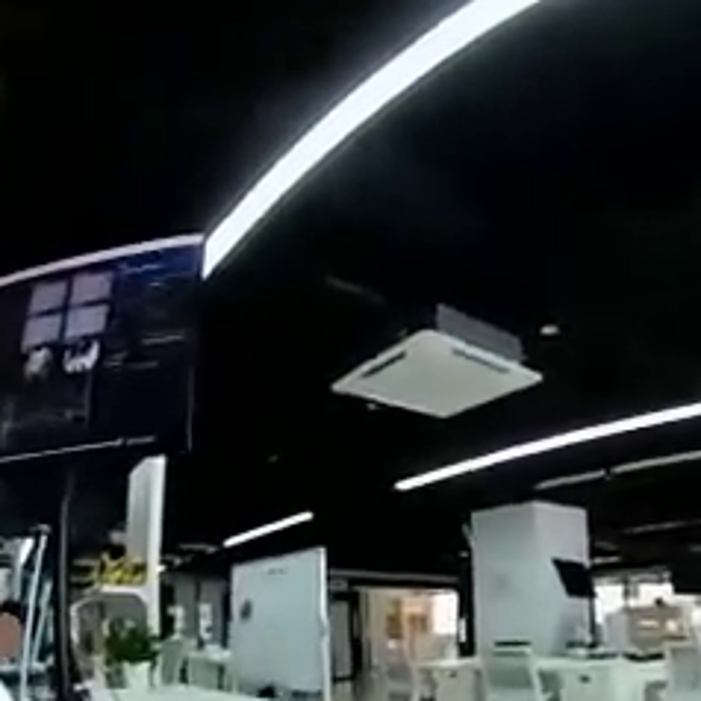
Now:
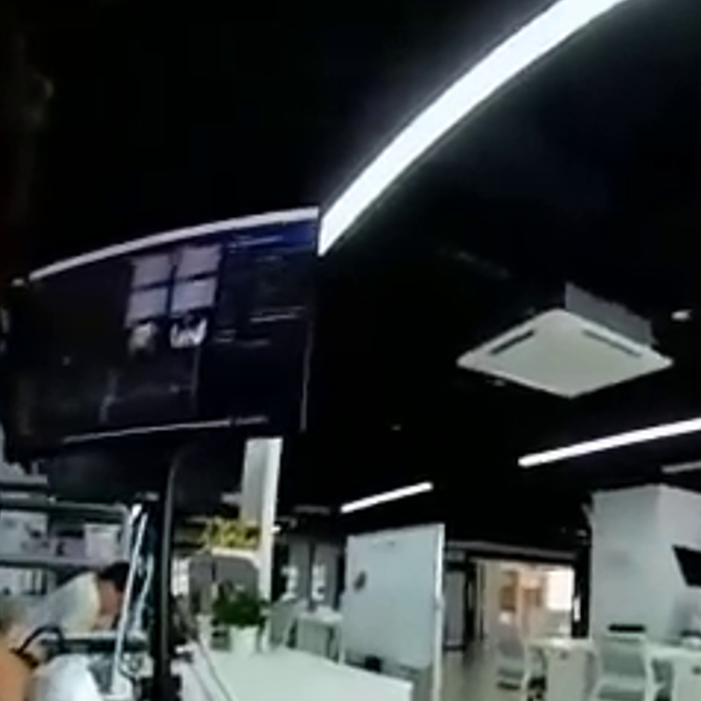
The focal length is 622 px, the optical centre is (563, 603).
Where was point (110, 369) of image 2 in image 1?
[7, 395]
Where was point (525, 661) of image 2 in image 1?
[414, 683]
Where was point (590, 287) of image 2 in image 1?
[461, 307]
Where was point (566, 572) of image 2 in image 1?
[450, 596]
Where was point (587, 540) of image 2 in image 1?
[468, 561]
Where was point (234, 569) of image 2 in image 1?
[123, 606]
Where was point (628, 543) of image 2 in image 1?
[509, 562]
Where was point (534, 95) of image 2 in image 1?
[410, 119]
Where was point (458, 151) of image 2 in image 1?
[335, 177]
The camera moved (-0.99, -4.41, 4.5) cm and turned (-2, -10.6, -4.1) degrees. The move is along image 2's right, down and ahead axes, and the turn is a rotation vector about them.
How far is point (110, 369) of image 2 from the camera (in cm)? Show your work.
Same point in image 1: (7, 395)
Lens distortion: too large to triangulate
Estimated depth ≈ 71.6 cm
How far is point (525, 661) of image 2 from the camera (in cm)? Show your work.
Same point in image 1: (414, 683)
Lens distortion: small
Corrected for the turn = (414, 683) rotated by (2, 10.6, 4.1) degrees = (528, 653)
Parallax in y = 653 − 661 = -8 px, too small to triangulate
Estimated depth ≈ 499.5 cm
